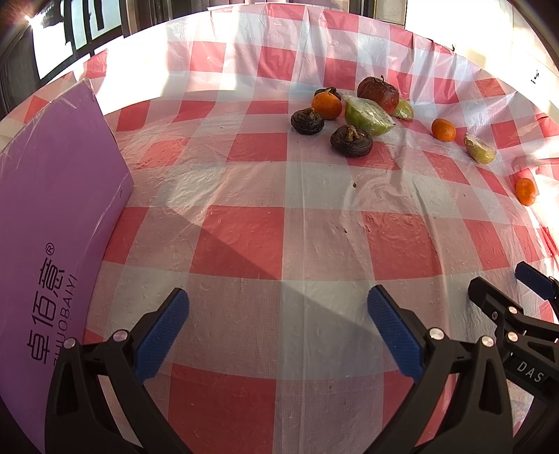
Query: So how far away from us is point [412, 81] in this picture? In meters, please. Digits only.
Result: 0.264
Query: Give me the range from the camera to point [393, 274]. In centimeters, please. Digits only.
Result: 12.2
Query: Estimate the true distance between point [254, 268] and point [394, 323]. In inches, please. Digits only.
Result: 3.3
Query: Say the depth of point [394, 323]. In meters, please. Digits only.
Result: 0.078
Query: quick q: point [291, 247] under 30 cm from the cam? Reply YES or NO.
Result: YES
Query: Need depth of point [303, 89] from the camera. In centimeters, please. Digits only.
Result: 30.1
